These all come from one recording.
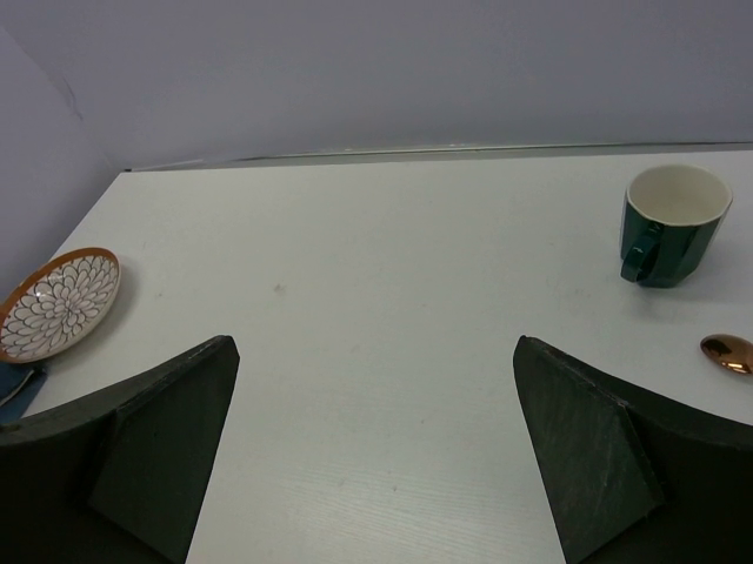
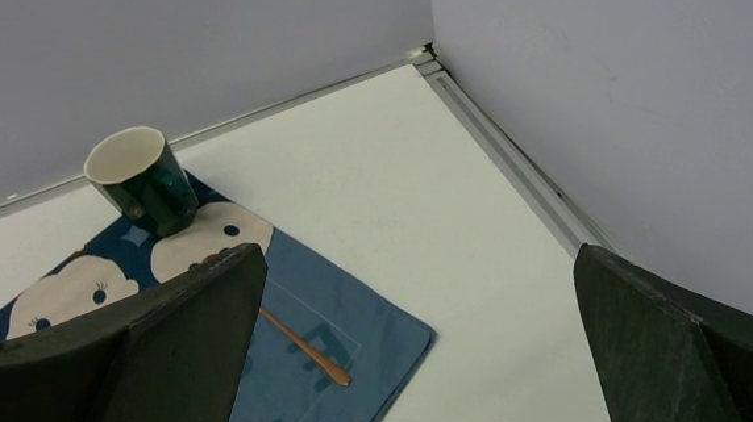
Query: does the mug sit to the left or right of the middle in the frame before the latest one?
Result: Right.
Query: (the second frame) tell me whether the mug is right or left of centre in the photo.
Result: Left.
